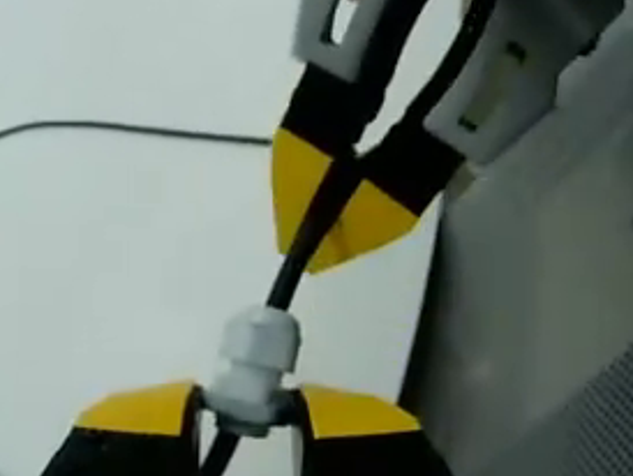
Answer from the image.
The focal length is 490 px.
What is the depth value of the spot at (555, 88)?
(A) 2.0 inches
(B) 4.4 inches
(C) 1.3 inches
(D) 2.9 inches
(B) 4.4 inches
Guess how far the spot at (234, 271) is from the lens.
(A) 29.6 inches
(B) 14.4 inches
(B) 14.4 inches
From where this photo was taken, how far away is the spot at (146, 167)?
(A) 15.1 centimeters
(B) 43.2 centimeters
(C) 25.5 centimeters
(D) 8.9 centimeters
(B) 43.2 centimeters
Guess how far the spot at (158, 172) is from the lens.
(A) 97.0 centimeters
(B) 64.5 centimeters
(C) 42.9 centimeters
(C) 42.9 centimeters
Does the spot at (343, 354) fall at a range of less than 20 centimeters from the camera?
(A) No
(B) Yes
(A) No
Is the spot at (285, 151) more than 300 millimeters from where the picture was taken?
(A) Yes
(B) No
(B) No
